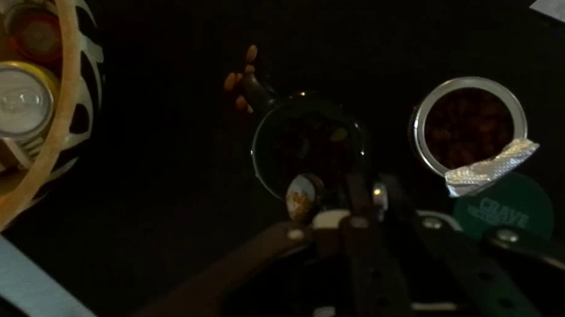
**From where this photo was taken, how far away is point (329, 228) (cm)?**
Somewhere near 13.3 centimeters.

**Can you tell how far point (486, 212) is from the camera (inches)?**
Around 16.5 inches.

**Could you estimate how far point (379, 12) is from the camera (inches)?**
17.2 inches from the camera.

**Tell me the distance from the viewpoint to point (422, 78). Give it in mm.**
The camera is 430 millimeters from point (422, 78).

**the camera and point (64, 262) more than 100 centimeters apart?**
nope

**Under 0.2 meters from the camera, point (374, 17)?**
nope

